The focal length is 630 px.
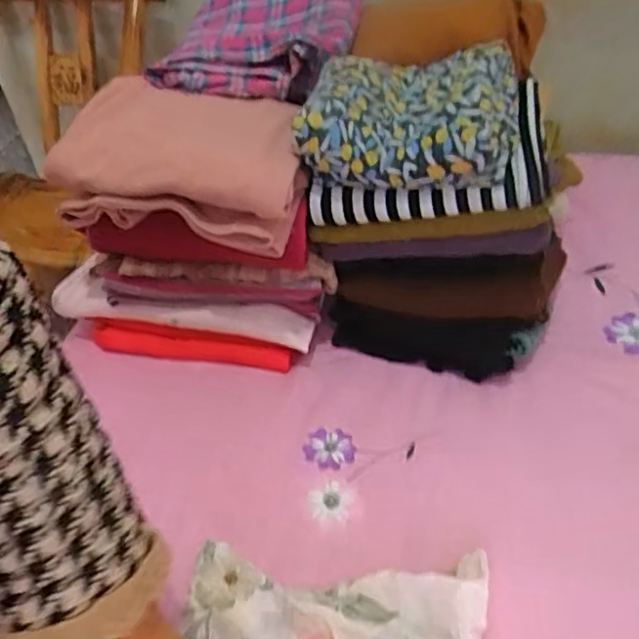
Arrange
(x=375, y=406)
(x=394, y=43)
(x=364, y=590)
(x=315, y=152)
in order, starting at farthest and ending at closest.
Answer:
1. (x=394, y=43)
2. (x=375, y=406)
3. (x=315, y=152)
4. (x=364, y=590)

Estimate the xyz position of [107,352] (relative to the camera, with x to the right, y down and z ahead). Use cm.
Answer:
(-22.4, 3.5, 66.8)

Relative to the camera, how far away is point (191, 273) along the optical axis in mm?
593

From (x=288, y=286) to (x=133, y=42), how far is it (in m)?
0.84

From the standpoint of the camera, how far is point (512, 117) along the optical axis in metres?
0.53

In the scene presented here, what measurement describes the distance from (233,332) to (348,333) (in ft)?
0.38

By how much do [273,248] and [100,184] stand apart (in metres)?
0.16

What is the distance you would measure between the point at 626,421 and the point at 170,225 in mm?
431

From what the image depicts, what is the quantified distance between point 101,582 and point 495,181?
39.3cm

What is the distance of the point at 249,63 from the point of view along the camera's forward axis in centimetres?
62.3

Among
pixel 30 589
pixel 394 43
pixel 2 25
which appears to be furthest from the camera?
pixel 2 25

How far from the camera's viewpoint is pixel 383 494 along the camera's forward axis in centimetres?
53.0

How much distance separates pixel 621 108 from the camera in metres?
0.94

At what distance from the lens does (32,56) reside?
1243 millimetres

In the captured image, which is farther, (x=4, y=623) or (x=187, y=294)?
(x=187, y=294)

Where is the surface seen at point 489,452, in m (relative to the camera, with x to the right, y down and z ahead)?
(0.146, 0.115, 0.544)

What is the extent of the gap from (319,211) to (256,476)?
0.24 meters

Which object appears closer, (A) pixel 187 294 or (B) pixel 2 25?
(A) pixel 187 294

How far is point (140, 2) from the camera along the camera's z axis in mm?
1092

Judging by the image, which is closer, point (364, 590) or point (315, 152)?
point (364, 590)

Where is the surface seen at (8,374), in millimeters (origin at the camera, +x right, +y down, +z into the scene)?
(-142, 25, 288)

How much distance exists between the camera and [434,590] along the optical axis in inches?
17.37

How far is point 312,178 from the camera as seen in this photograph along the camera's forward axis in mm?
546
